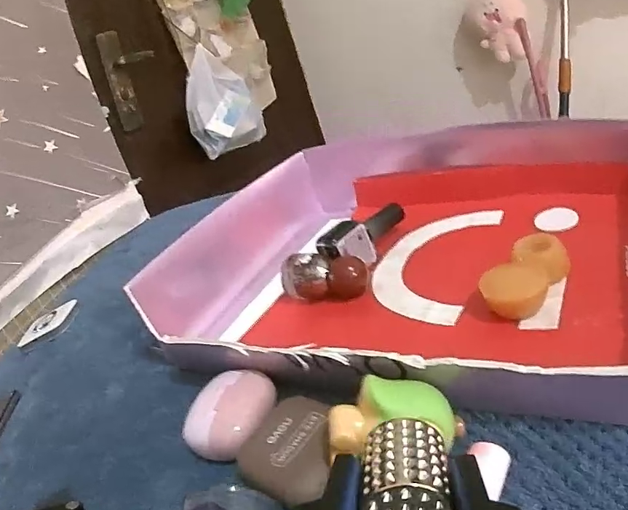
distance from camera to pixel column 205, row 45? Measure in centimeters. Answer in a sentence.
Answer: The camera sees pixel column 205, row 45 at a depth of 109.7 cm.
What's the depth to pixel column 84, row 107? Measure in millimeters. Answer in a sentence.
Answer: The depth of pixel column 84, row 107 is 804 mm.
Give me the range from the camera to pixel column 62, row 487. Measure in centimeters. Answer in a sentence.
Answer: The camera sees pixel column 62, row 487 at a depth of 23.4 cm.
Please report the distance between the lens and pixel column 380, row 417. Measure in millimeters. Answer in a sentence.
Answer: Pixel column 380, row 417 appears at a camera distance of 147 mm.
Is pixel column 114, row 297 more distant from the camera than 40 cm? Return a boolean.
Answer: True
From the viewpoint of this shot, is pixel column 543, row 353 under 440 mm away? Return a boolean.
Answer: True
